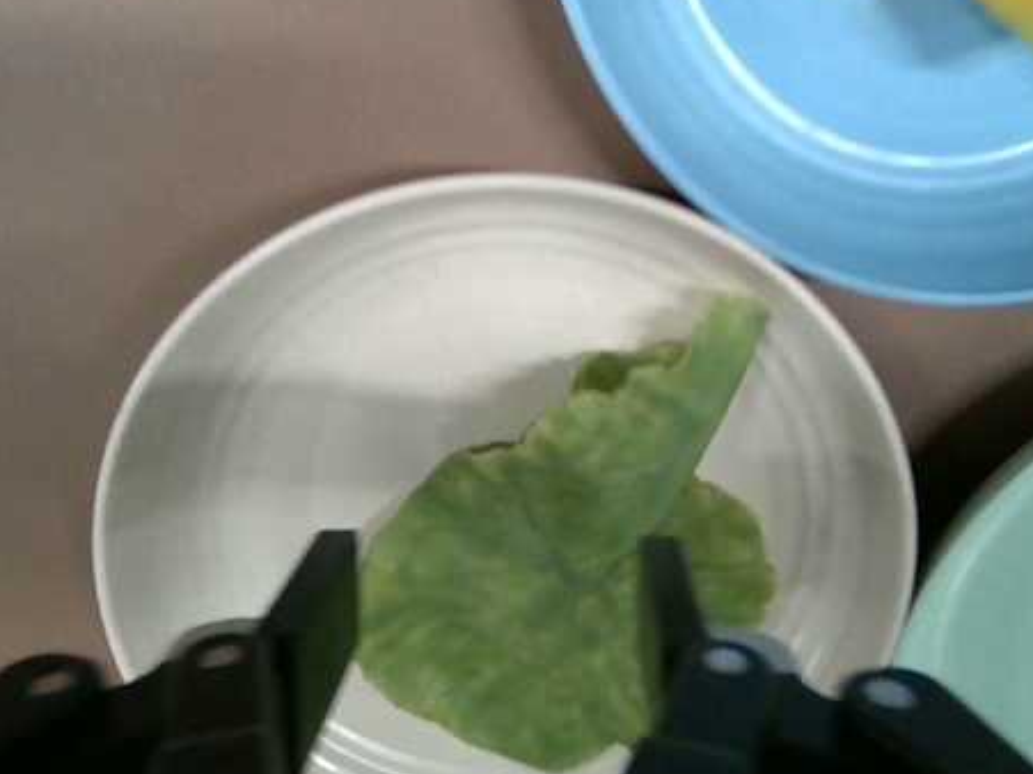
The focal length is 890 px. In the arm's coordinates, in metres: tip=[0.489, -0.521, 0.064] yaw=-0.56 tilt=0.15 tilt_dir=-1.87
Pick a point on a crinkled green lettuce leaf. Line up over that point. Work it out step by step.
Crinkled green lettuce leaf: at (560, 571)
Going straight down, the gripper lands at: (501, 475)
Error right in the image ≈ 0.014 m
Error up in the image ≈ -0.026 m
Image right, in the arm's axes = (cos(yaw), sin(yaw)) = (cos(-0.56), sin(-0.56)) = (0.847, -0.531)
Image up, in the arm's axes = (-sin(yaw), cos(yaw)) = (0.531, 0.847)
Move = error right × image right + error up × image up = 0.014 × (0.847, -0.531) + (-0.026) × (0.531, 0.847) = (-0.002, -0.029) m
Target = tip + move = (0.489, -0.521) + (-0.002, -0.029) = (0.487, -0.550) m
Distance to move = √((-0.002)² + (-0.029)²) = 0.029 m
Lined up to begin with (within 0.02 m)? 0.029 ≥ 0.02, so no
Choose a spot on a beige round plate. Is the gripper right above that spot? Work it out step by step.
Beige round plate: at (269, 376)
Going straight down, the gripper lands at: (501, 475)
Error right in the image ≈ -0.054 m
Error up in the image ≈ 0.026 m
Image right, in the arm's axes = (cos(yaw), sin(yaw)) = (cos(-0.56), sin(-0.56)) = (0.847, -0.531)
Image up, in the arm's axes = (-sin(yaw), cos(yaw)) = (0.531, 0.847)
Move = error right × image right + error up × image up = -0.054 × (0.847, -0.531) + 0.026 × (0.531, 0.847) = (-0.032, 0.051) m
Target = tip + move = (0.489, -0.521) + (-0.032, 0.051) = (0.457, -0.470) m
Distance to move = √((-0.032)² + 0.051²) = 0.060 m
Lined up (within 0.02 m)? 0.060 ≥ 0.02, so no
